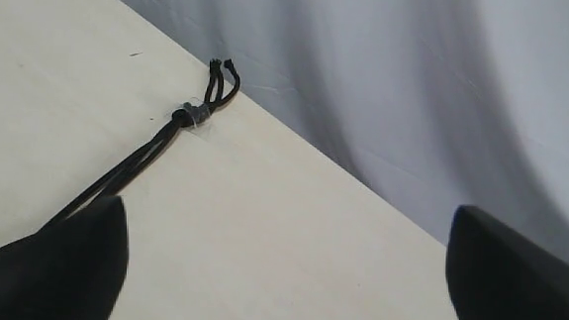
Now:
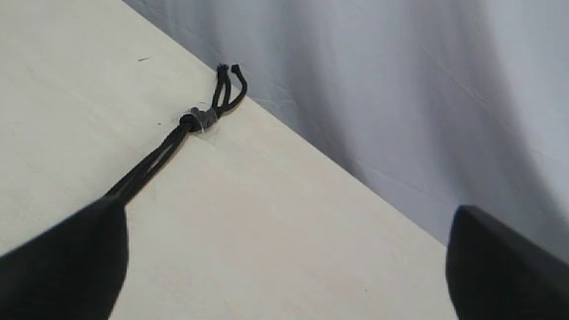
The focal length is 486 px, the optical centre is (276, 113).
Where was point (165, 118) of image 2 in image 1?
[157, 113]
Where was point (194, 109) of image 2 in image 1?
[187, 104]
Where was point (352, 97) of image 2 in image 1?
[348, 91]
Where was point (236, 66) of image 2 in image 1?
[228, 61]
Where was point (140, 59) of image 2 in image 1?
[131, 54]
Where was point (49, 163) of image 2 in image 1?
[39, 159]
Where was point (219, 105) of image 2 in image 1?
[211, 100]
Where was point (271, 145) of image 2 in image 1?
[265, 139]
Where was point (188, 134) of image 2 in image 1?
[180, 129]
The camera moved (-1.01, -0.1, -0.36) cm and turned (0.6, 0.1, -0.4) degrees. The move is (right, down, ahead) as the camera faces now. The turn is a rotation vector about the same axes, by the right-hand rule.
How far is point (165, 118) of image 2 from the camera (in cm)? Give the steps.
In image 1: (157, 113)
Lens distortion: small
Corrected for the turn = (157, 113) rotated by (-0.6, -0.1, 0.4) degrees = (156, 117)
Parallax in x = 156 - 165 = -9 px, too small to triangulate
Estimated depth ~ 58.8 cm
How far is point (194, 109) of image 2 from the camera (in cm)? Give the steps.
In image 1: (187, 104)
Lens distortion: small
Corrected for the turn = (187, 104) rotated by (-0.6, -0.1, 0.4) degrees = (186, 108)
Parallax in x = 186 - 194 = -8 px, too small to triangulate
Estimated depth ~ 58.7 cm
